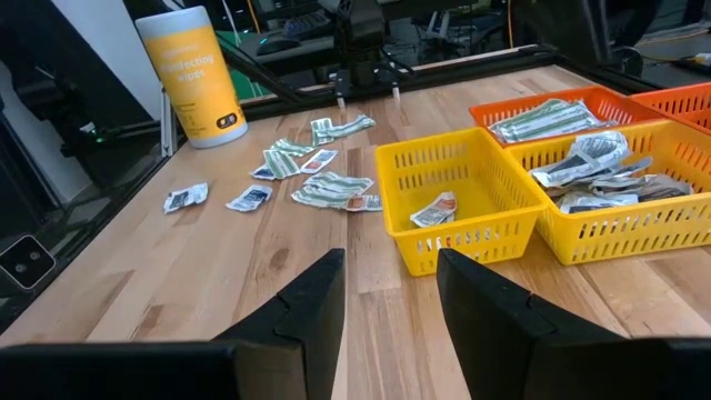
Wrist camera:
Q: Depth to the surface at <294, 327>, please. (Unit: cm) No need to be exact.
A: It's roughly 6 cm from the lens.
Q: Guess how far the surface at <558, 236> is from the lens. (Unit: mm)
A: Roughly 256 mm from the viewpoint.
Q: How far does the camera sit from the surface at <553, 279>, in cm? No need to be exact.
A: Looks like 26 cm.
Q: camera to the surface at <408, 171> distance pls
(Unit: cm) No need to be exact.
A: The surface at <408, 171> sits about 39 cm away.
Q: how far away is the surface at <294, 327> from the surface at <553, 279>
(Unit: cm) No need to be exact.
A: It comes to 26 cm.
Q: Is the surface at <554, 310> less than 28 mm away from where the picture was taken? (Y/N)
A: N
